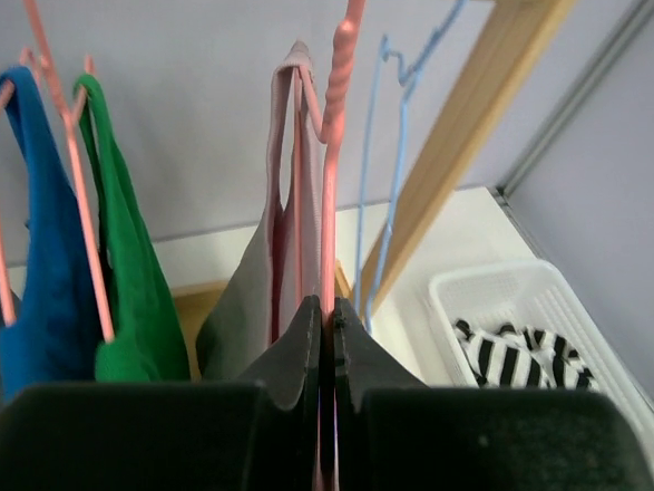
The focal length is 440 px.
Q1. How far is the spot at pixel column 95, row 47 from where the picture was taken?
[A] 0.453 m [B] 0.875 m
A1. A

Q2. I want to know how far the spot at pixel column 202, row 273 is from the camera.
[A] 1.330 m [B] 2.435 m [C] 4.458 m [D] 0.726 m
A2. D

Q3. Looking at this photo, is the spot at pixel column 508, row 297 farther from the camera than the spot at pixel column 70, row 246?
[A] Yes [B] No
A3. A

Q4. Estimate how far from the lens the spot at pixel column 609, row 126 is.
[A] 0.386 m [B] 3.283 m [C] 1.609 m [D] 0.788 m
A4. D

Q5. What is the distance between the spot at pixel column 202, row 273 and the spot at pixel column 95, row 47, measured point to point?
[A] 0.373 m [B] 1.282 m [C] 0.692 m
A5. A

